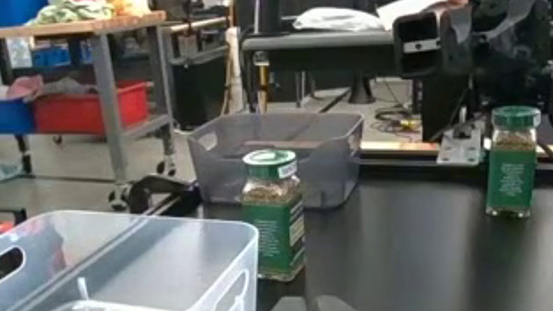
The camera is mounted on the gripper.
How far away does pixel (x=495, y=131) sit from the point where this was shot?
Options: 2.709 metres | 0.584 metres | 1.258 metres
0.584 metres

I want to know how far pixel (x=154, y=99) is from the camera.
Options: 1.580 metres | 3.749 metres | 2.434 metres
3.749 metres

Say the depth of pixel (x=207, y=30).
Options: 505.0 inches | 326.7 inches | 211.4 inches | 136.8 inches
211.4 inches

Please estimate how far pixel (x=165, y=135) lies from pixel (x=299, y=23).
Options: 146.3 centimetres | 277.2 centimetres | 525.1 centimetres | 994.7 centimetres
277.2 centimetres

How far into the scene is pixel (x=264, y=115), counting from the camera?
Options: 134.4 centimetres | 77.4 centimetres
77.4 centimetres

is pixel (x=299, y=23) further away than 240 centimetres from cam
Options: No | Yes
No

